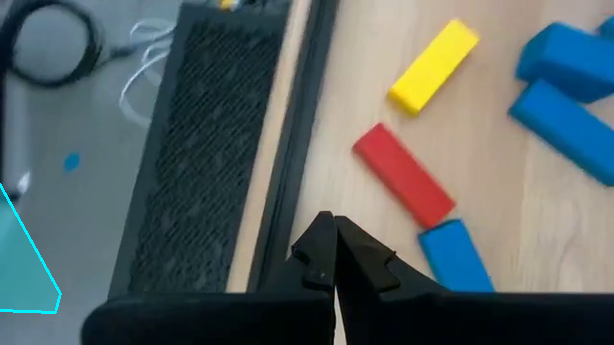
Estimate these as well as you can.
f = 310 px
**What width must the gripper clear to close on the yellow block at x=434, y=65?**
1.0 inches.

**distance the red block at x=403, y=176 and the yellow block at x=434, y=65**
3.3 inches.

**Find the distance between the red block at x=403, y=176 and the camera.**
8.1 inches.

